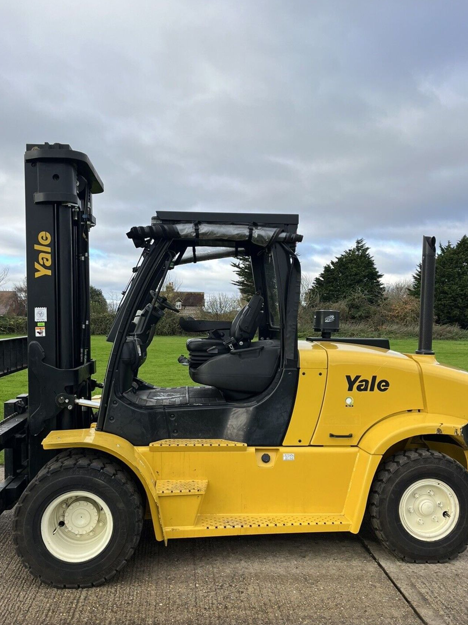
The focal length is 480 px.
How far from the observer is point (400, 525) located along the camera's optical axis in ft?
12.4

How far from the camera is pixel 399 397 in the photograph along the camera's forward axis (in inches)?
155

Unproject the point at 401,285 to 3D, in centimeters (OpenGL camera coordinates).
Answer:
(1521, 246, -4371)

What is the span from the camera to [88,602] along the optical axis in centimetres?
317

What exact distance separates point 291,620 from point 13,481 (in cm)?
245

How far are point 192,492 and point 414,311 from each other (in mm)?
35289

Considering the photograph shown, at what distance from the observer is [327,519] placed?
3.72 m

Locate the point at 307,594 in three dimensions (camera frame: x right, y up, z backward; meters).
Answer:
(0.51, -1.96, -3.30)

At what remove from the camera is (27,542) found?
3298 millimetres

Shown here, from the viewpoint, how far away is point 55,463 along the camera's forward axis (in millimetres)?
3458

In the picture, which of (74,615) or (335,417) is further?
(335,417)

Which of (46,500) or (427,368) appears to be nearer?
(46,500)

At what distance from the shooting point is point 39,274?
3.79 meters

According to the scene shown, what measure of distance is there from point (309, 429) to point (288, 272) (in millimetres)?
1272

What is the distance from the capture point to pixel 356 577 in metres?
3.52

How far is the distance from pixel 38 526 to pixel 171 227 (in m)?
2.38

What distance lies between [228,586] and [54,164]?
11.3ft

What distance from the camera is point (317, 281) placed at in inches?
1731

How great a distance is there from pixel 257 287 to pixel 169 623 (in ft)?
9.01

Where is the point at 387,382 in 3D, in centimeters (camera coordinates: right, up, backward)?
(126, -57, -392)

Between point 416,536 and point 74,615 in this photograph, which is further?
point 416,536
